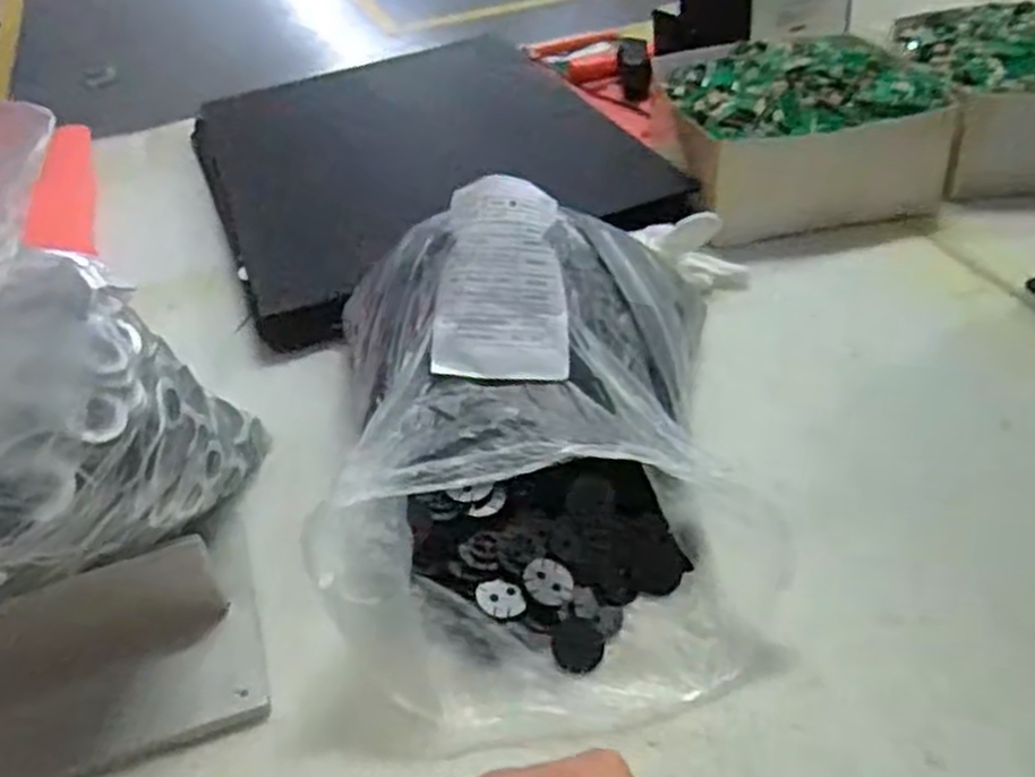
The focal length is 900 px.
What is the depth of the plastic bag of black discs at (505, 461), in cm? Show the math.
Edges: (516, 177), (516, 740)
Physical size ≈ 30.4 cm
Apparent size = 740 - 177 = 563 px
Distance from the camera = focal length * physical size / apparent size = 900 * 30.4 / 563 = 48.6 cm
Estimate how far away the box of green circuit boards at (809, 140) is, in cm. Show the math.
Edges: (675, 128), (955, 128)
Physical size ≈ 24.8 cm
Apparent size = 955 - 675 = 280 px
Distance from the camera = focal length * physical size / apparent size = 900 * 24.8 / 280 = 79.7 cm
